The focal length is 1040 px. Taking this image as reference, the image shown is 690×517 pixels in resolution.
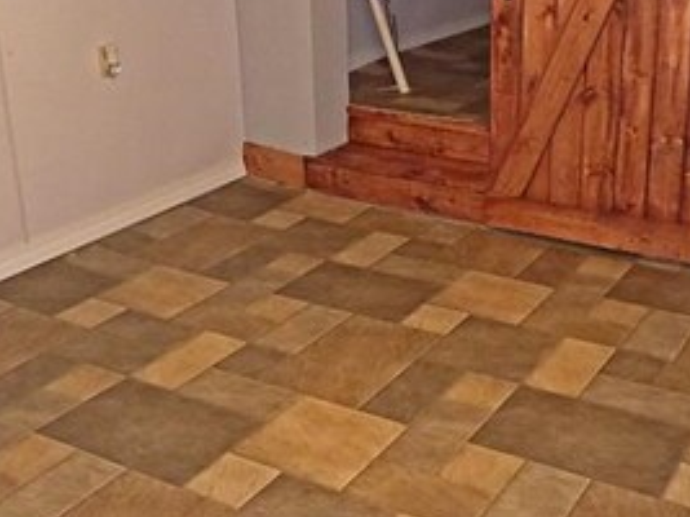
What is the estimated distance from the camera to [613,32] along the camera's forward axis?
3.53 m

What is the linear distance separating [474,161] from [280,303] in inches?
48.9

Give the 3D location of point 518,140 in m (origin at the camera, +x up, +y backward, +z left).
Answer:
(0.44, -3.89, -0.66)

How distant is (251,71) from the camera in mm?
4474

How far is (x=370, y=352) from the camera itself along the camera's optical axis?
3106 mm

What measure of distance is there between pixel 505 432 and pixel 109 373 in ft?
3.78

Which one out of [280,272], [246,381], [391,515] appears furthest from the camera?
[280,272]

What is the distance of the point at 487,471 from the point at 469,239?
1.52 meters

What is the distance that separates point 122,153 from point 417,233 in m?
1.17

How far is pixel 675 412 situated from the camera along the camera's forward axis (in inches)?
107

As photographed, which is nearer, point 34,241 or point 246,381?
point 246,381

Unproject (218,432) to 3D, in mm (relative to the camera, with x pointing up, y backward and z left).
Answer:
(-443, -2738, 319)

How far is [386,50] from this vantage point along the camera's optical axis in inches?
211

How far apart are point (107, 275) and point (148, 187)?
2.02ft

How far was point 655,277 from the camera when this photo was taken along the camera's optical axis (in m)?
3.52

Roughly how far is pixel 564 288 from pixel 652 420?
85cm

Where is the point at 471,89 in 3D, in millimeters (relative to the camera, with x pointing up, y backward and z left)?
(823, -4996, -618)

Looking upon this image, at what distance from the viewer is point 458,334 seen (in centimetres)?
319

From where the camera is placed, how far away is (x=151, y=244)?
3.97 metres

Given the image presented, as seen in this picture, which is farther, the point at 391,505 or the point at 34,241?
the point at 34,241

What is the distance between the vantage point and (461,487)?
247 cm

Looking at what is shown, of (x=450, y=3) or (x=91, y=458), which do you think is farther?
(x=450, y=3)

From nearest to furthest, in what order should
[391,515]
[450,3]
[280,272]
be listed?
1. [391,515]
2. [280,272]
3. [450,3]
